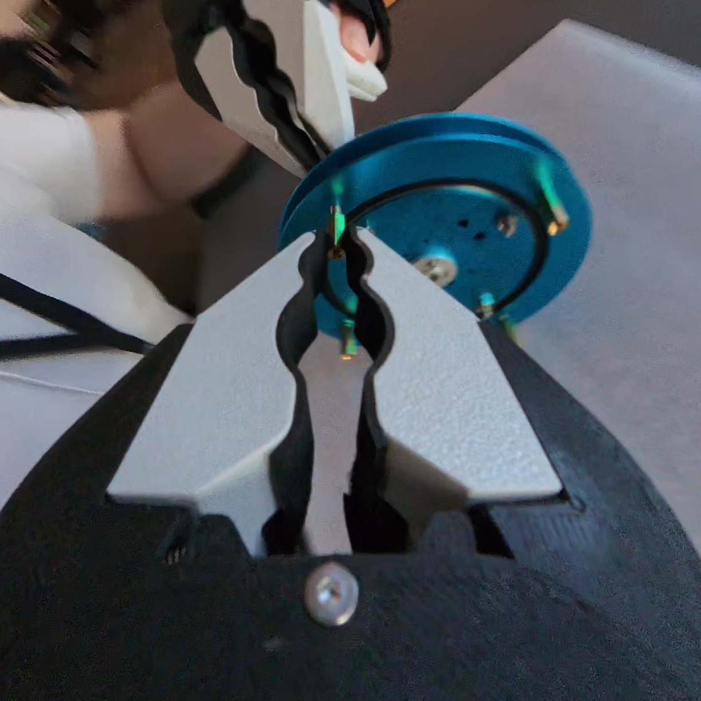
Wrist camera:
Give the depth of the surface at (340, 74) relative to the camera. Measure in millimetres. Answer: About 155 millimetres
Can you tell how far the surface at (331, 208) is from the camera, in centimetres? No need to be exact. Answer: About 15 centimetres
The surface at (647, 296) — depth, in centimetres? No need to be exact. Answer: About 19 centimetres
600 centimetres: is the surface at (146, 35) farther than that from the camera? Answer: No
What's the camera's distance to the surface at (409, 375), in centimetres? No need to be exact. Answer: About 8 centimetres
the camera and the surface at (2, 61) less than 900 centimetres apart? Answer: Yes
